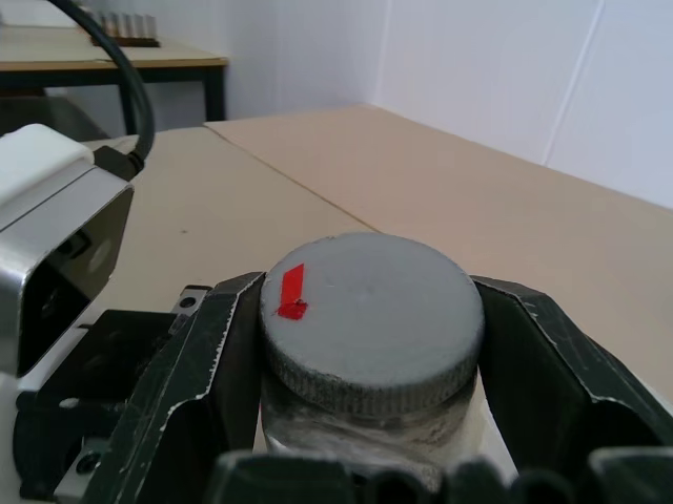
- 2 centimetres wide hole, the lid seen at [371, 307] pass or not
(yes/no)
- No.
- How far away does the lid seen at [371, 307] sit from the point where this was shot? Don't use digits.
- Eight centimetres.
